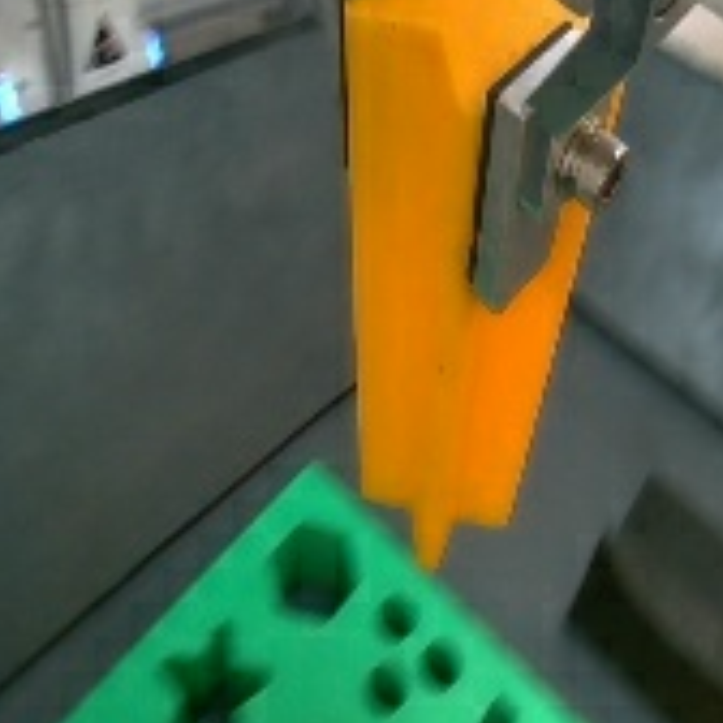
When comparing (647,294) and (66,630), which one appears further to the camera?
(647,294)

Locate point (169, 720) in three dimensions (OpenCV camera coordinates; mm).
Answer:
(-95, 135, 344)

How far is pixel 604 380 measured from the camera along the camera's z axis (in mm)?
584

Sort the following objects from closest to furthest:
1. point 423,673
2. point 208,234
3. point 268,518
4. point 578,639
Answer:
1. point 423,673
2. point 268,518
3. point 578,639
4. point 208,234

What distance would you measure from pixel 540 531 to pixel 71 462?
31.9cm

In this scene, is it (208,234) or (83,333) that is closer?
(83,333)

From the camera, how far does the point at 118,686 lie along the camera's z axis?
1.153ft

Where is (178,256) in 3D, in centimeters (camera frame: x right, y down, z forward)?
(-12.4, -5.4, 46.3)

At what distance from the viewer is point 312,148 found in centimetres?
52.9

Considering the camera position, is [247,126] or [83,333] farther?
[247,126]

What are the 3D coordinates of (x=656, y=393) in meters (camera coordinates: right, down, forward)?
(0.260, 0.021, 0.583)

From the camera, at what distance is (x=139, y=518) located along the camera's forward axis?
44.1 centimetres

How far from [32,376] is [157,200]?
4.59 inches

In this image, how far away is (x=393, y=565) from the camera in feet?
1.327

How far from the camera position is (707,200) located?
0.590 m

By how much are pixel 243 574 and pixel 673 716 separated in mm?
269

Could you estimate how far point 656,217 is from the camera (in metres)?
0.607

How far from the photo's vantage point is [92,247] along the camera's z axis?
430 millimetres

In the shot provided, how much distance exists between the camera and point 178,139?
46.7 centimetres

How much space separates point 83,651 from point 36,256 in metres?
0.180

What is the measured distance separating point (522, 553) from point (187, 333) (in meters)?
0.261

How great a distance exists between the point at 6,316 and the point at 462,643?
0.981ft

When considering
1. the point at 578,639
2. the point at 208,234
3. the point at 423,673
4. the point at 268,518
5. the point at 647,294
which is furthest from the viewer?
the point at 647,294
